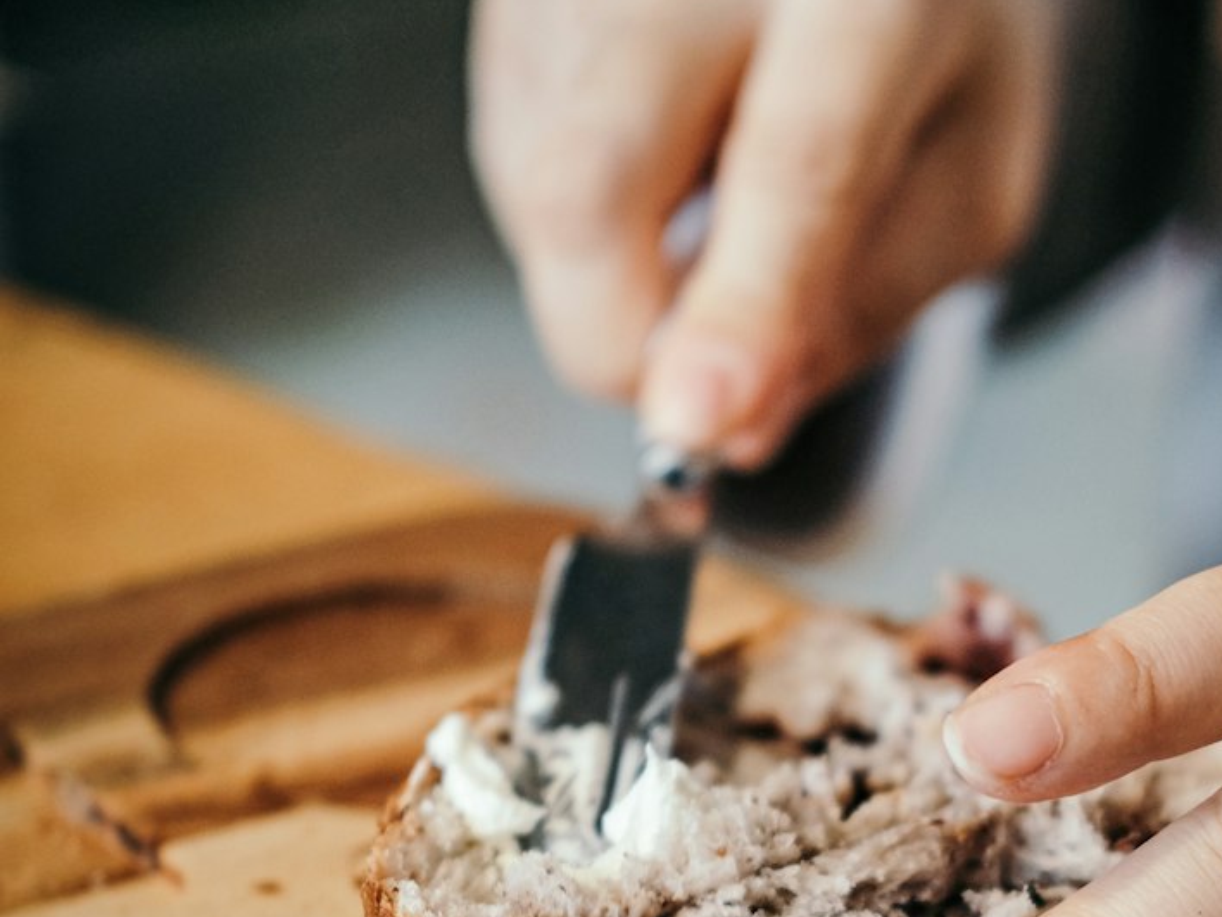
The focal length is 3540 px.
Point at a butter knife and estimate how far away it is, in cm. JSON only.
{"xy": [620, 619], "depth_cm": 44.5}
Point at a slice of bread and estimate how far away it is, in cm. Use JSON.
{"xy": [751, 886], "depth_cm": 39.1}
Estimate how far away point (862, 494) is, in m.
0.593
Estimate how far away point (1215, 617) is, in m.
0.367
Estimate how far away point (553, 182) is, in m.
0.515
